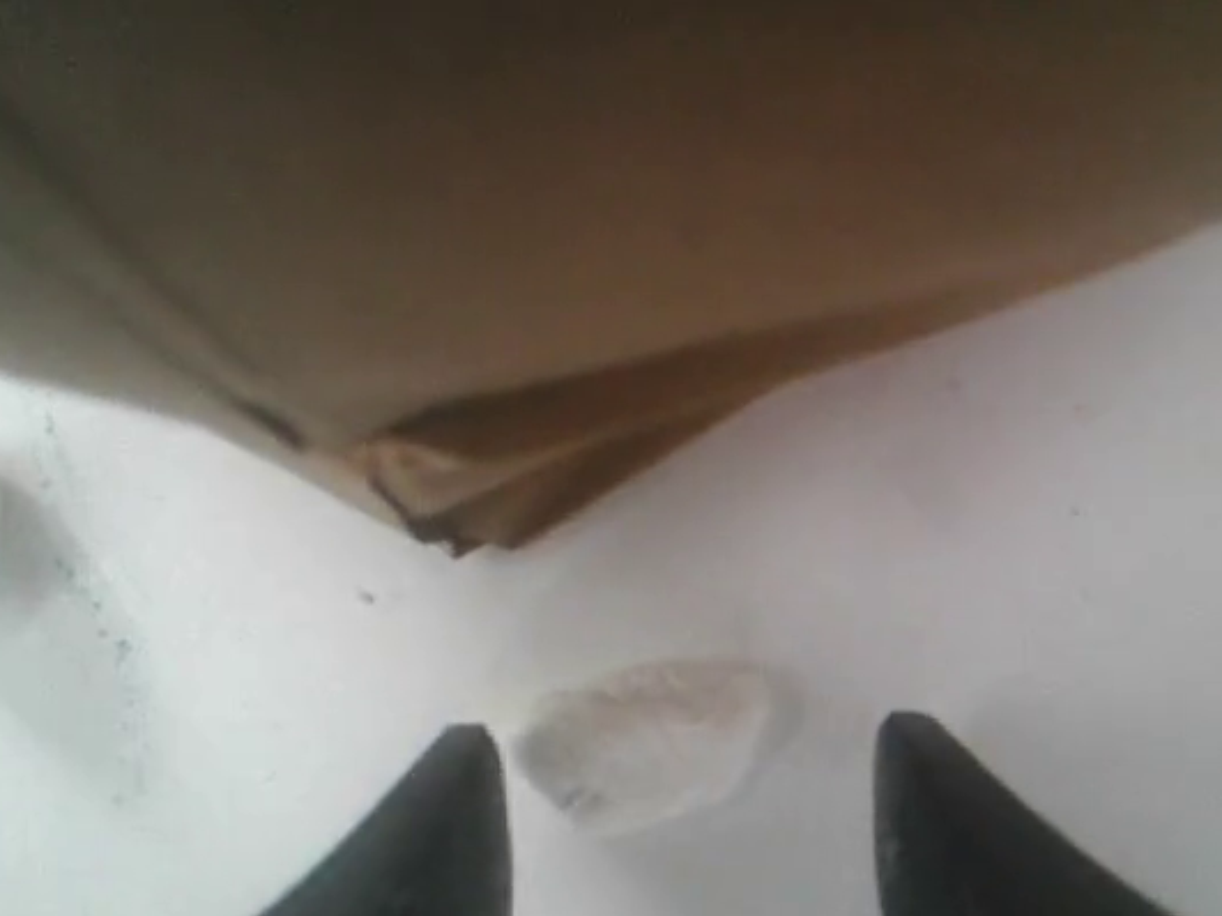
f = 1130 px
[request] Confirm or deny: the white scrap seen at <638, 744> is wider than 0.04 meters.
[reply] no
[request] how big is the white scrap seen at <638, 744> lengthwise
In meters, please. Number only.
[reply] 0.034
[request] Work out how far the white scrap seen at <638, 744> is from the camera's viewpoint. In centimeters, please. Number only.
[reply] 13.8
